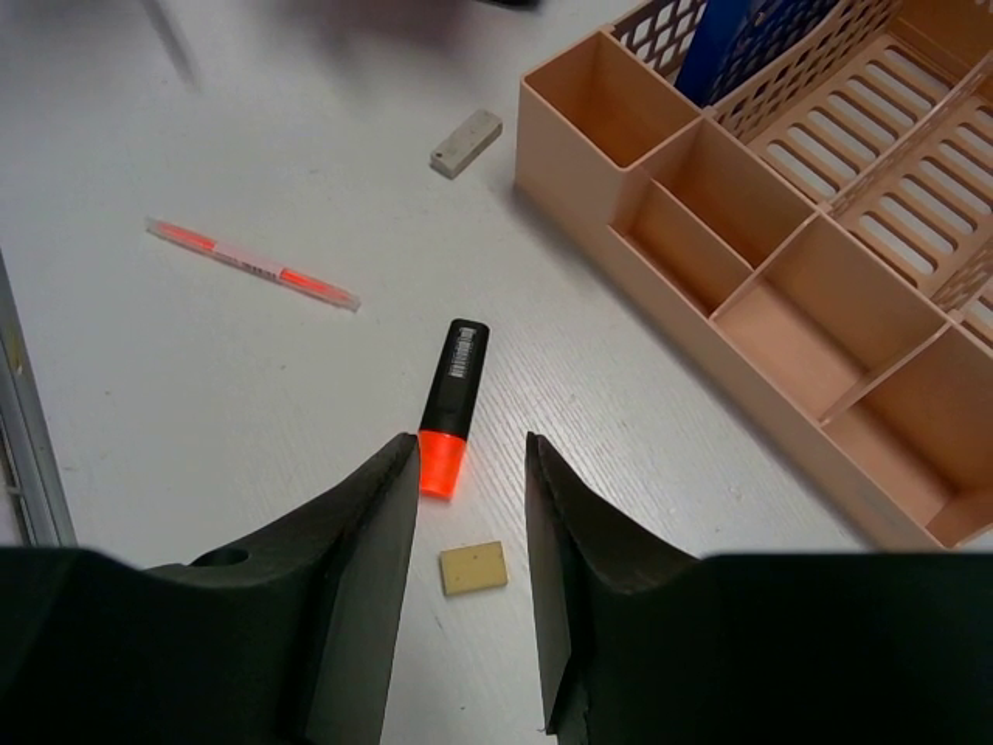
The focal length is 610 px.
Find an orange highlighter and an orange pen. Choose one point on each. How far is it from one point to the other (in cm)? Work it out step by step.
Orange highlighter: pixel (446, 419), depth ≈ 33.5 cm
Orange pen: pixel (166, 232), depth ≈ 38.9 cm
Offset in the image plane ≈ 21.9 cm
Depth offset = 38.9 - 33.5 = 5.4 cm
Distance = √(offset in the image plane² + depth offset²) = √(21.9² + 5.4²) = 22.6 cm
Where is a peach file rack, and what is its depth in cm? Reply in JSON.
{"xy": [798, 225], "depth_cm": 31.8}
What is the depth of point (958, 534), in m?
0.298
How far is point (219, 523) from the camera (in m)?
0.328
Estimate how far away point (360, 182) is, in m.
0.411
